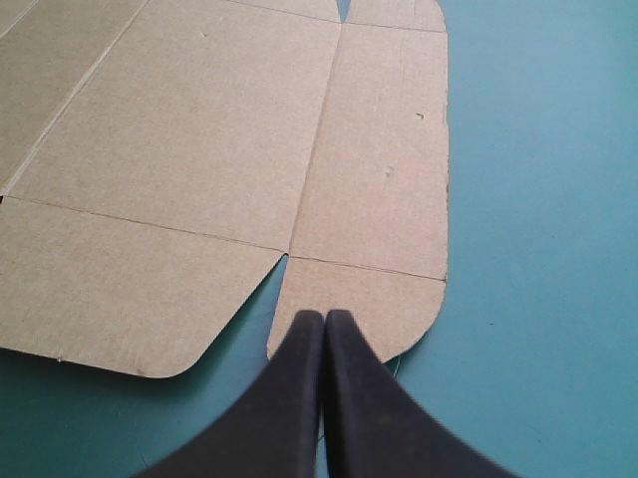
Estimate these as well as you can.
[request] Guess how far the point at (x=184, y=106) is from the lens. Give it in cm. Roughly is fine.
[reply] roughly 38cm
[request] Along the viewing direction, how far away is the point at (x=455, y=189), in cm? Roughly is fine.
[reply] roughly 35cm
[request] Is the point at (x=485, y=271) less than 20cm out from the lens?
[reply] nope
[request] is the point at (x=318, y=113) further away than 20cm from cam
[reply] yep
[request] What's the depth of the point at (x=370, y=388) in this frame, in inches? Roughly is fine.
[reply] roughly 3in
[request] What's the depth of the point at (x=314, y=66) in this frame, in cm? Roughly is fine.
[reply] roughly 42cm
